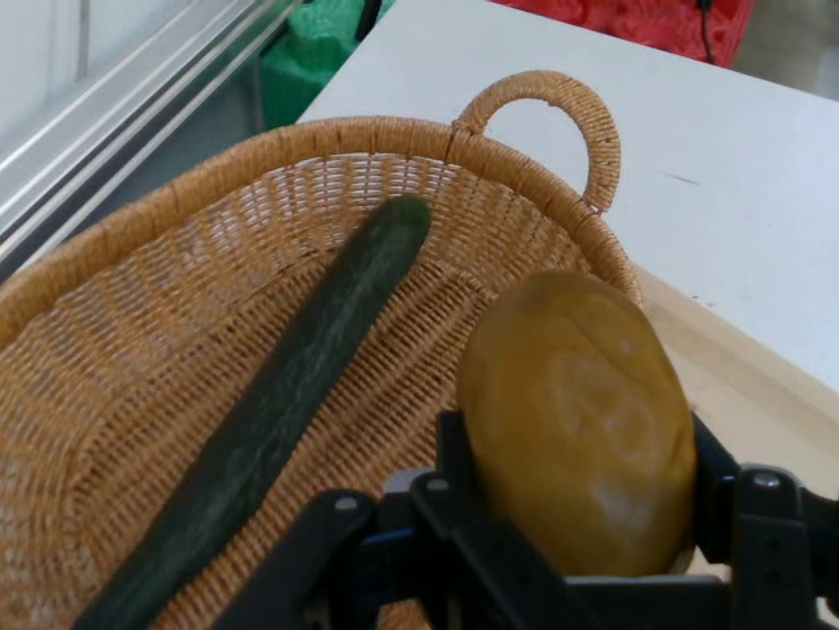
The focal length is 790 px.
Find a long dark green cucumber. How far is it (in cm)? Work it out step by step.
Location: (268, 408)
Edges: (234, 404), (294, 446)
Apparent size = √((294 - 234)² + (446 - 404)²) = 73 px
True size ≈ 3.4 cm
Distance = focal length · true size / apparent size = 790 · 3.4 / 73 = 36.8 cm
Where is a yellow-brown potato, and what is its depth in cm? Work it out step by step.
Location: (577, 420)
Edges: (464, 423), (691, 423)
Apparent size = 691 - 464 = 227 px
True size ≈ 4.5 cm
Distance = focal length · true size / apparent size = 790 · 4.5 / 227 = 15.7 cm
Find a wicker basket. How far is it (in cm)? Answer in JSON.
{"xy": [146, 340], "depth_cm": 44.0}
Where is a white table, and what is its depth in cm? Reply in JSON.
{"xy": [734, 146], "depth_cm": 62.8}
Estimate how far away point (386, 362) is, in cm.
45.1
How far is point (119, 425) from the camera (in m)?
0.42
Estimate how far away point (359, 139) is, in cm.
48.0
